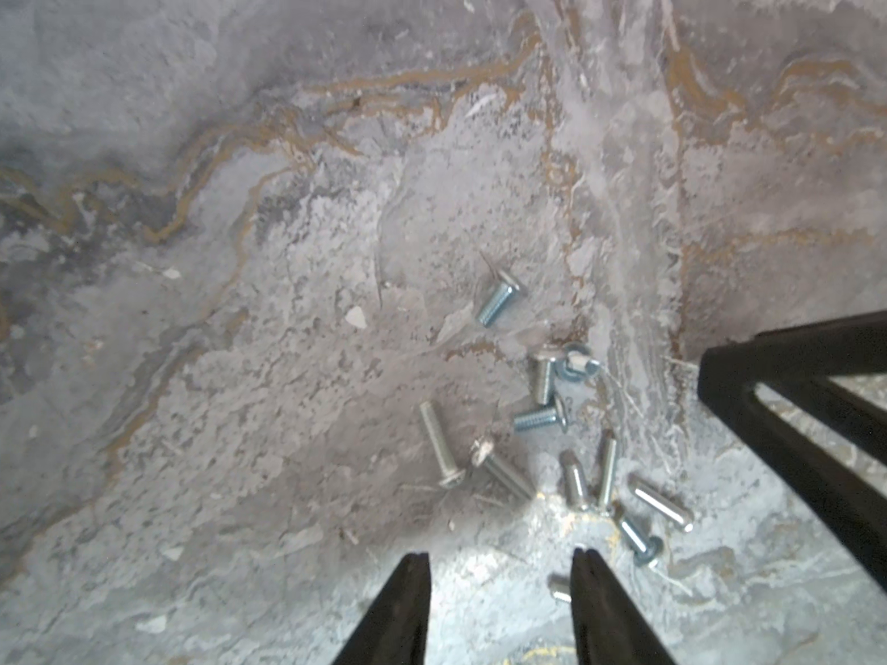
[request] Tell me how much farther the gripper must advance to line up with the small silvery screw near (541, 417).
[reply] roughly 3.0 centimetres
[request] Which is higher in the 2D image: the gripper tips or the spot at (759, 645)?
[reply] the gripper tips
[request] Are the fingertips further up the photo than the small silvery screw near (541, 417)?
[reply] no
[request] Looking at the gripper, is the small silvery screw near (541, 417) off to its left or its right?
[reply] right
